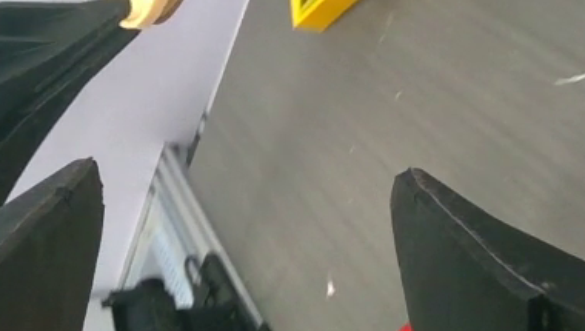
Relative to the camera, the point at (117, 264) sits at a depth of 104.8 cm.
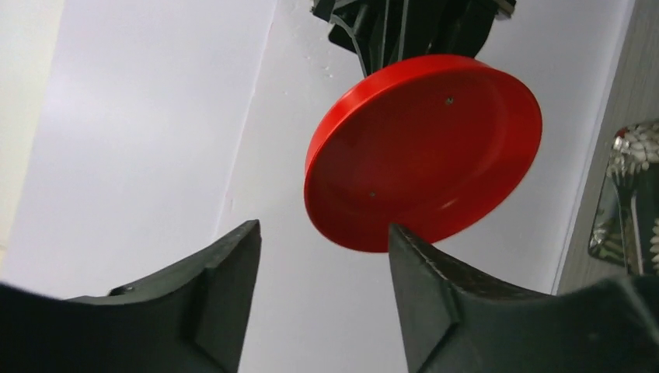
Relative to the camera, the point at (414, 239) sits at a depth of 11.9 cm.
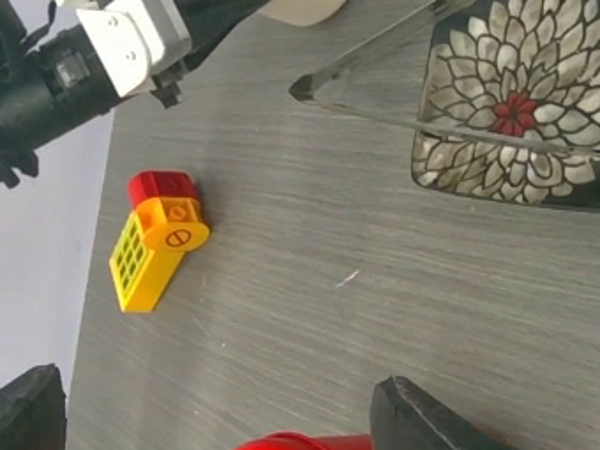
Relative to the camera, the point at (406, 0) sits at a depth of 55.2 cm.
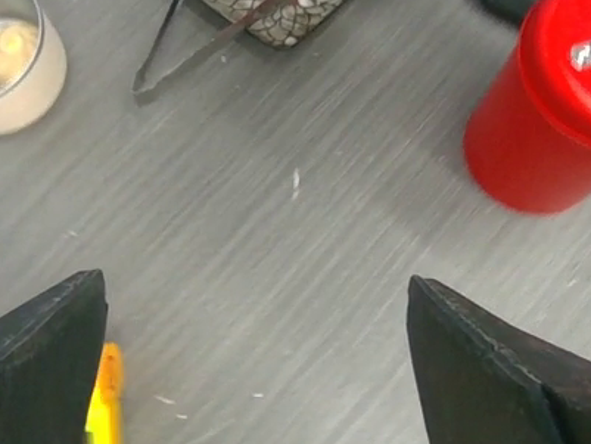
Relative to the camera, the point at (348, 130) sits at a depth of 50.7 cm.
